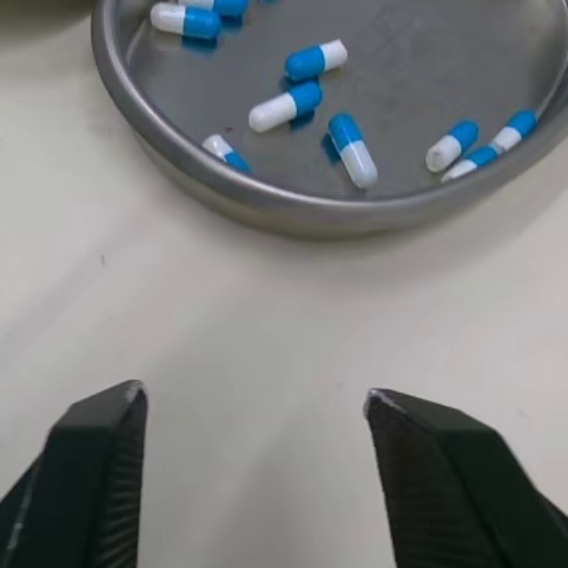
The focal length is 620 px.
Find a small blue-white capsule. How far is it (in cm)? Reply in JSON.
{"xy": [173, 18], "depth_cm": 18.0}
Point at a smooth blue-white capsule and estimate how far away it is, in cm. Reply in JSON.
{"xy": [308, 63], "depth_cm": 18.0}
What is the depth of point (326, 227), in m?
0.154
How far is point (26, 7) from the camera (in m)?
0.183
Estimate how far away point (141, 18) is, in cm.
17.9
